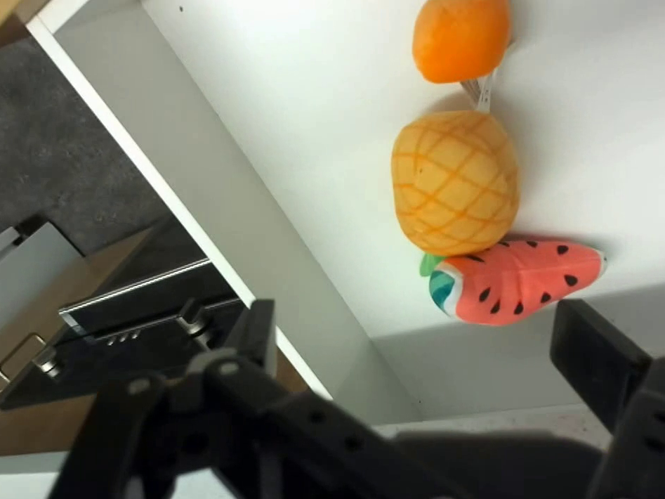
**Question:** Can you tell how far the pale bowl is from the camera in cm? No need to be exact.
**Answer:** There isn't a pale bowl in this view.

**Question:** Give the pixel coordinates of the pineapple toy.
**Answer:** (453, 182)

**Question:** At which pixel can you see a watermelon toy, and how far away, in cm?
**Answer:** (528, 282), 35 centimetres

